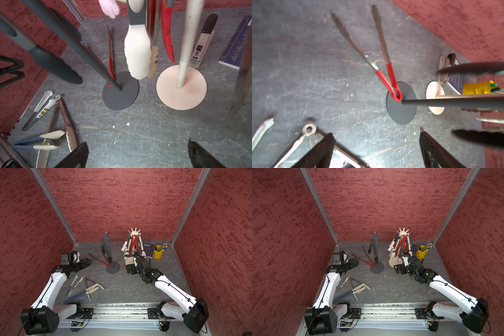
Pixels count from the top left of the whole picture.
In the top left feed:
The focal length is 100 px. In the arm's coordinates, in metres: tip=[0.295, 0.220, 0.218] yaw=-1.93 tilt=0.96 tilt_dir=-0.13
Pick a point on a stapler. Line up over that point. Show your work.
Stapler: at (202, 46)
Spot straight below the gripper: (162, 147)
Error right in the picture ~ 0.142 m
Error up in the picture ~ 0.245 m
Picture right, in the arm's axes = (cos(yaw), sin(yaw)) = (cos(-1.93), sin(-1.93)) = (-0.352, -0.936)
Picture up, in the arm's axes = (-sin(yaw), cos(yaw)) = (0.936, -0.352)
Move = error right * picture right + error up * picture up = 0.142 * (-0.352, -0.936) + 0.245 * (0.936, -0.352) = (0.179, -0.219) m
New position = tip + move = (0.295, 0.220) + (0.179, -0.219) = (0.474, 0.001) m
Length of the move = sqrt(0.179**2 + (-0.219)**2) = 0.283 m
Already lined up (within 0.02 m)? 0.283 >= 0.02, so no
